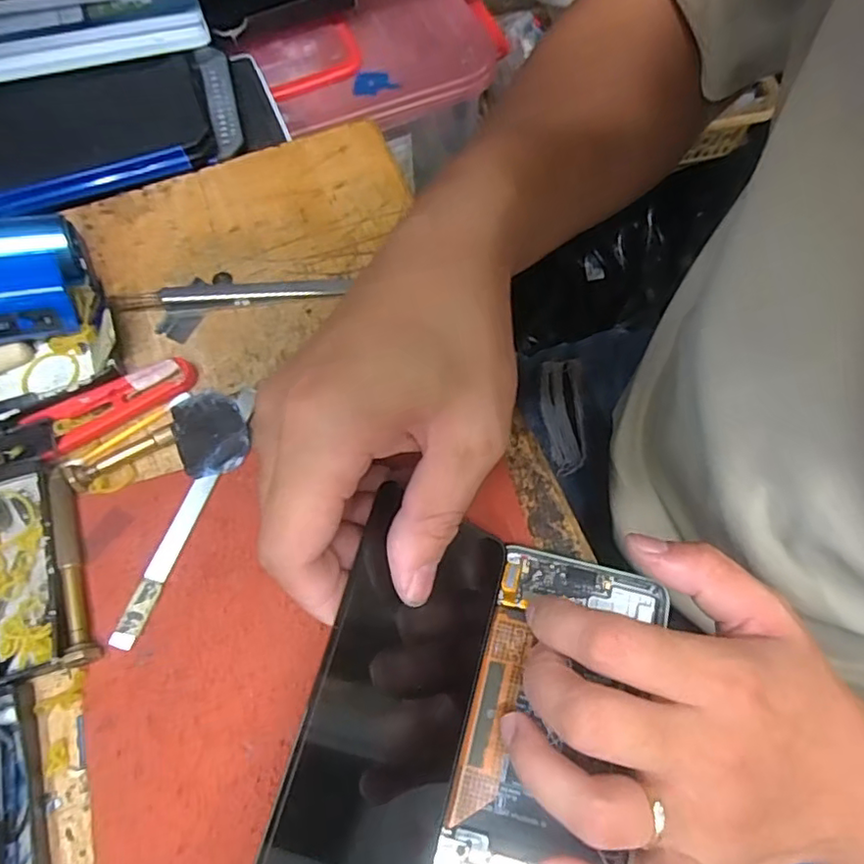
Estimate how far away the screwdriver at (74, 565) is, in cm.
25.8
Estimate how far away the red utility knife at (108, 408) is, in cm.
28.8
